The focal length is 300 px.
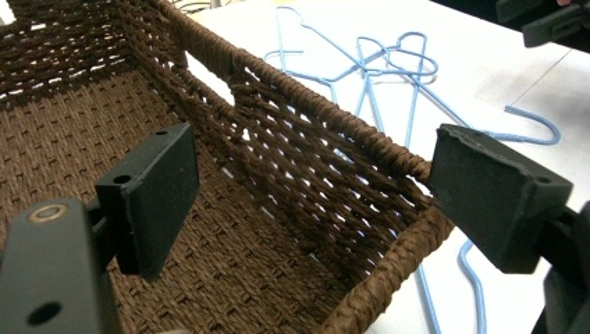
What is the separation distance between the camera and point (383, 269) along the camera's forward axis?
86mm

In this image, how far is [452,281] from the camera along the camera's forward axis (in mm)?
204

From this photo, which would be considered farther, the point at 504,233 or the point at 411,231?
the point at 411,231

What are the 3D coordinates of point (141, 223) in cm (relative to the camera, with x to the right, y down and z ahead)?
(-3.5, 1.3, 7.0)

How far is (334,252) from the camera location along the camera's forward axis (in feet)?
0.631

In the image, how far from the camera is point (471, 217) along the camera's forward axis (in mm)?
81

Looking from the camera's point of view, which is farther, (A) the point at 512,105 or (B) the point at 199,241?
(A) the point at 512,105

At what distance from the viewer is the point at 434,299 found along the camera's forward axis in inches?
7.69

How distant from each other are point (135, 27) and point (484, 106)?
39.1 cm

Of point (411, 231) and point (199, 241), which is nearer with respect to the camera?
point (411, 231)

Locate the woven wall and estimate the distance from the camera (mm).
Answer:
(327, 160), 157 mm

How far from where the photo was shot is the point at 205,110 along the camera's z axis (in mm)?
241

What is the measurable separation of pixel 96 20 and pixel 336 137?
0.317m

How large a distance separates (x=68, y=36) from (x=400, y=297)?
1.274 feet

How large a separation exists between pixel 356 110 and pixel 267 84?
17.8cm

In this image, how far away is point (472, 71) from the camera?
405 millimetres

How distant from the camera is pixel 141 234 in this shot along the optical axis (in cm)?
7.0

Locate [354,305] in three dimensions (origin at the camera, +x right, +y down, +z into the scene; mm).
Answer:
(16, 37, 81)
